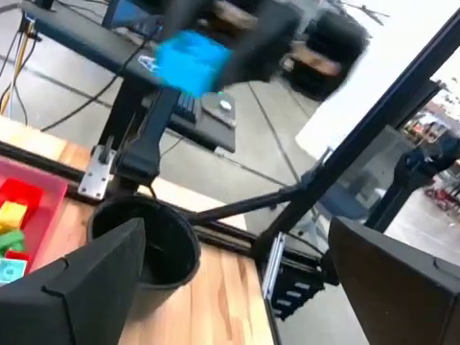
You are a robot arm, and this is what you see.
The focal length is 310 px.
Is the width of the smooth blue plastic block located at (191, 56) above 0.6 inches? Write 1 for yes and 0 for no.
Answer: 1
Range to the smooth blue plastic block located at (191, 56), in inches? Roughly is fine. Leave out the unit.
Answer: 7
